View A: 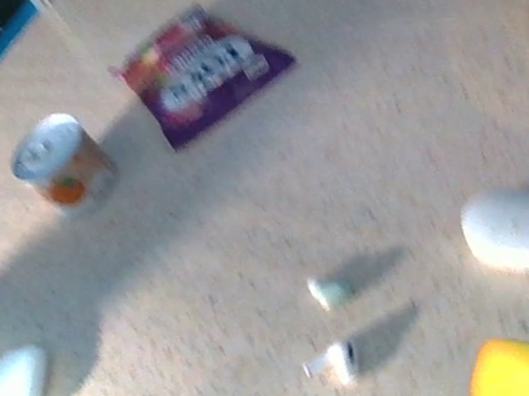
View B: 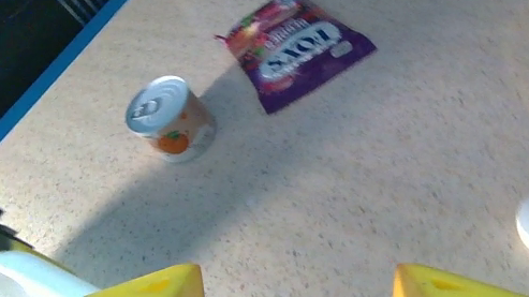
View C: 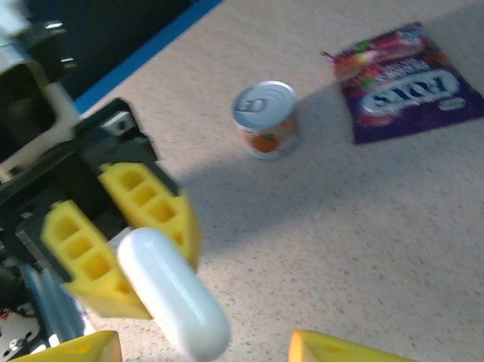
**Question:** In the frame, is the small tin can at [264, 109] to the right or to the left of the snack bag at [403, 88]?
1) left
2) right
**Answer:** 1

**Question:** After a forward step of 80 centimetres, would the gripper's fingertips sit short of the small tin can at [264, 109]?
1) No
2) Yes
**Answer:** 1

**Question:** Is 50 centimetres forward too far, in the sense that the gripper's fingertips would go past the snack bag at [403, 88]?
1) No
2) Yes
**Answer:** 2

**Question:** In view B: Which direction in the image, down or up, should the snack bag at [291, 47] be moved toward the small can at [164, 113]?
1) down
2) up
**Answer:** 1

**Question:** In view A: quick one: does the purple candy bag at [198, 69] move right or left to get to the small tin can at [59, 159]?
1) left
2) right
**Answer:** 1

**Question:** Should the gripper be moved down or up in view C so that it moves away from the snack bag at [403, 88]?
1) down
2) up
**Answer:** 1

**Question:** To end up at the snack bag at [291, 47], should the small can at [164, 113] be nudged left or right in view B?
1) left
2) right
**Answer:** 2

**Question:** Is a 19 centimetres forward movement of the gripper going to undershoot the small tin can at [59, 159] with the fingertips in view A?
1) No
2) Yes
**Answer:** 2

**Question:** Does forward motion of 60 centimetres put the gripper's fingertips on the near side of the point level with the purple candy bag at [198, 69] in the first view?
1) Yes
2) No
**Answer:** 2

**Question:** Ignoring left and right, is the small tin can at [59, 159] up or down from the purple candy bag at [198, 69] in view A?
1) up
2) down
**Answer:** 2

